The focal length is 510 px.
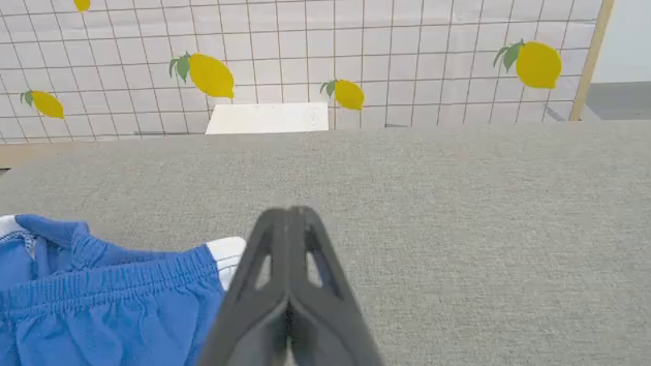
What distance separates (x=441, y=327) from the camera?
265mm

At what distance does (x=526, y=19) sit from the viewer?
2.865ft

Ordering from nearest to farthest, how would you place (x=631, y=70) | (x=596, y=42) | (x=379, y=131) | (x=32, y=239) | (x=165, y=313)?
(x=165, y=313)
(x=32, y=239)
(x=379, y=131)
(x=596, y=42)
(x=631, y=70)

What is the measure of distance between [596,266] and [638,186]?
97 millimetres

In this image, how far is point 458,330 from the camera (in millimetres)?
263

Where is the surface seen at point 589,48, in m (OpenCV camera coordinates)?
(0.447, -0.231, 0.903)

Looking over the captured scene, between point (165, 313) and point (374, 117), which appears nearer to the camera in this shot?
point (165, 313)

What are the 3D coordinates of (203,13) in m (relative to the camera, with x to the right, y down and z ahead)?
(-0.209, -0.291, 0.845)

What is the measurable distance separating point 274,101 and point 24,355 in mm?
788

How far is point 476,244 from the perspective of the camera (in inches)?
12.40

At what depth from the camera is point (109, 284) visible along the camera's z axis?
0.216m

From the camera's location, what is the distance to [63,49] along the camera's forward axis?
86.8 cm

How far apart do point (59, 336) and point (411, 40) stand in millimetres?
795

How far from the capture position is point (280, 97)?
94.3cm

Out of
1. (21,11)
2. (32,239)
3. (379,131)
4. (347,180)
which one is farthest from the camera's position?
(21,11)

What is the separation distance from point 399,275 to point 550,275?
0.083 metres

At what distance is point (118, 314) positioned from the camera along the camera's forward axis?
0.213m

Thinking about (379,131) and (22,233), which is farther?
(379,131)

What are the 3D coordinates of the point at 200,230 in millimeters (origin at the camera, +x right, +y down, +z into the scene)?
(-84, 31, 332)

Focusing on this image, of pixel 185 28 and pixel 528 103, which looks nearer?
pixel 185 28

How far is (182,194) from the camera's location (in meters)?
0.368

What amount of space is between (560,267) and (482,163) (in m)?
0.115

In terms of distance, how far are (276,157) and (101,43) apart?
24.73 inches
